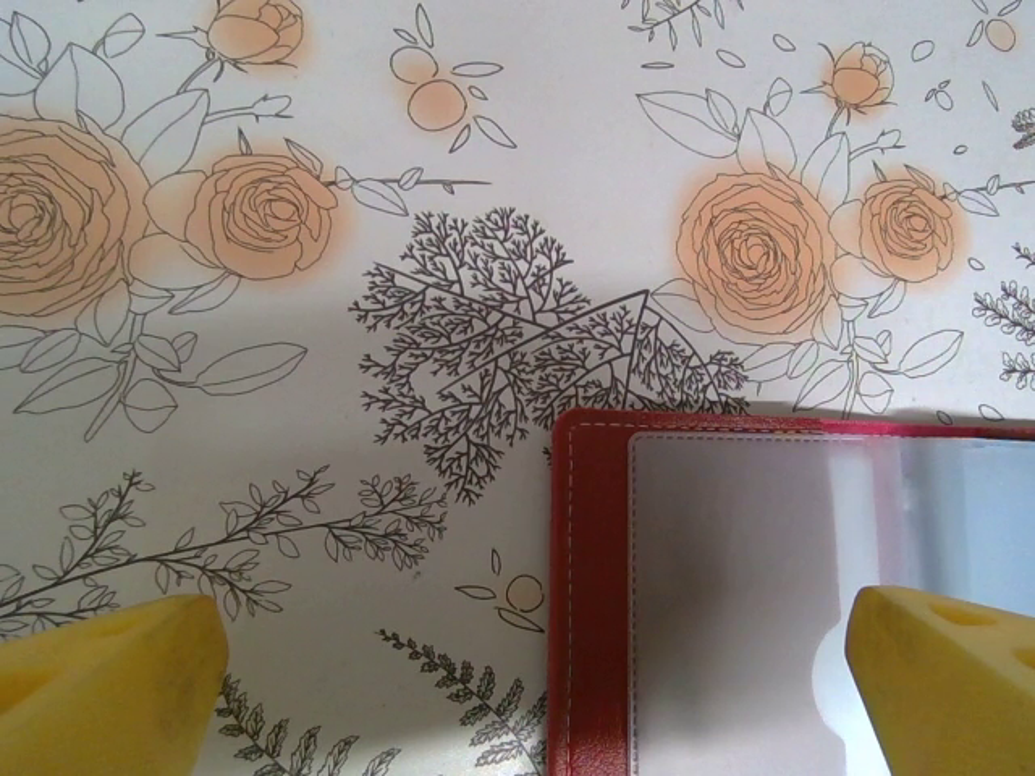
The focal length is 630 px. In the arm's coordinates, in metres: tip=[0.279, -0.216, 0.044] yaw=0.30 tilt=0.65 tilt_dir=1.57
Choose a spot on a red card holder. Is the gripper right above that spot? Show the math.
Red card holder: at (591, 437)
Going straight down, the gripper lands at: (500, 590)
Error right in the picture ≈ 0.017 m
Error up in the picture ≈ 0.029 m
Picture right, in the arm's axes = (cos(yaw), sin(yaw)) = (cos(0.30), sin(0.30)) = (0.955, 0.296)
Picture up, in the arm's axes = (-sin(yaw), cos(yaw)) = (-0.296, 0.955)
Move = error right × picture right + error up × picture up = 0.017 × (0.955, 0.296) + 0.029 × (-0.296, 0.955) = (0.008, 0.033) m
New position = tip + move = (0.279, -0.216) + (0.008, 0.033) = (0.287, -0.183) m
Distance to move = √(0.008² + 0.033²) = 0.034 m
Lined up (within 0.02 m)? 0.034 ≥ 0.02, so no
